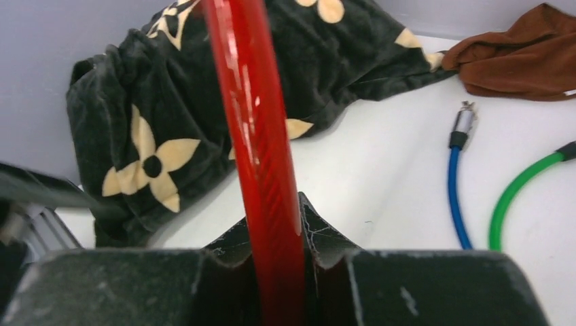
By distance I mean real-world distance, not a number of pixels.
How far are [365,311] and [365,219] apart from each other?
1.340 feet

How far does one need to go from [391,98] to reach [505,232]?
269 mm

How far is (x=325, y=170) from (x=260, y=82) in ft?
1.408

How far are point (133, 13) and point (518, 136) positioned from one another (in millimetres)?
776

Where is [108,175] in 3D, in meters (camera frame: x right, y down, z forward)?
(-0.274, 0.018, 0.449)

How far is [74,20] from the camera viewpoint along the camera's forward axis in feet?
1.901

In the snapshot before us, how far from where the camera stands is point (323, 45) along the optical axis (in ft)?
1.488

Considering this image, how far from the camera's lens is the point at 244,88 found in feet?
0.198

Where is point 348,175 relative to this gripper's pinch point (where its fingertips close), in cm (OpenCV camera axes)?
(10.0, 0.1, 31.5)

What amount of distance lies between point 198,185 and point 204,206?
44mm

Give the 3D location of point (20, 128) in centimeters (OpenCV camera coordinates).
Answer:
(-52.6, -7.0, 57.6)

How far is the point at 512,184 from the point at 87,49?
797mm

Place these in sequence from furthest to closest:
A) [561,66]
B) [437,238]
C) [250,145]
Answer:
[561,66] → [437,238] → [250,145]

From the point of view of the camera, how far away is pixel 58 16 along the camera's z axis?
0.558 meters

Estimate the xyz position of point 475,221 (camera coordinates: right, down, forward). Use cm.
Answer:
(24.2, 7.4, 37.2)

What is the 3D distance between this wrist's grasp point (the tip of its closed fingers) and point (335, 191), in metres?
0.318

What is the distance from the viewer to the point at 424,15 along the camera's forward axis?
1.904ft

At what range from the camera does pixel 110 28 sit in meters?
0.631

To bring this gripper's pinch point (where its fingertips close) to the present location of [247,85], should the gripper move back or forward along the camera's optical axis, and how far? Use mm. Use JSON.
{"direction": "back", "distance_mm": 89}

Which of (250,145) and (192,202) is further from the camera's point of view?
(192,202)

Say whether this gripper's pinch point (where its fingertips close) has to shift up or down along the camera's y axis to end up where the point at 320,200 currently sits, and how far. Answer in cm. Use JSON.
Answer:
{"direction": "down", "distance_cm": 4.0}

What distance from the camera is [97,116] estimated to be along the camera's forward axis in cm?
46.2

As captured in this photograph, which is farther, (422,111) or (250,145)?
(422,111)

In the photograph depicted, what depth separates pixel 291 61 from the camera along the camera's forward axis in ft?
1.485

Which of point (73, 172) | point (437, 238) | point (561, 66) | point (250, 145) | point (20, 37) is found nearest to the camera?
point (250, 145)

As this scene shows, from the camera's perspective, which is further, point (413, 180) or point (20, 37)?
point (20, 37)

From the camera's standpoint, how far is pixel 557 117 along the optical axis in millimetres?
409
